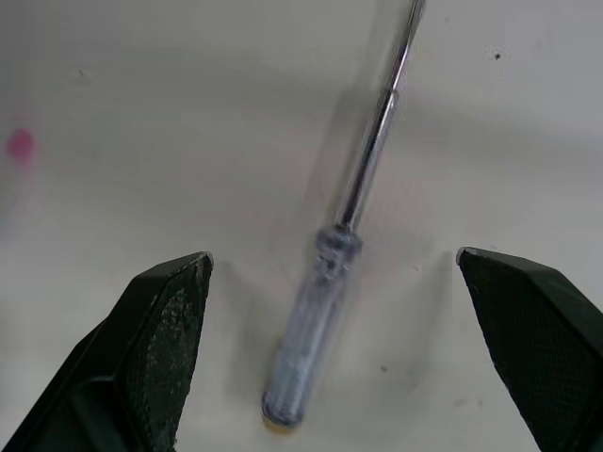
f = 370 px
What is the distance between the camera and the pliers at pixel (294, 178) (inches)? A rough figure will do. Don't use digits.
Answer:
Not found.
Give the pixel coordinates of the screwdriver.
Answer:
(320, 311)
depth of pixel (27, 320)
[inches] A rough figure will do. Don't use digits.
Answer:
Four inches.
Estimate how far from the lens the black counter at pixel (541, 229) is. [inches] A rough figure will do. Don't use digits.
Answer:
Black counter not found.
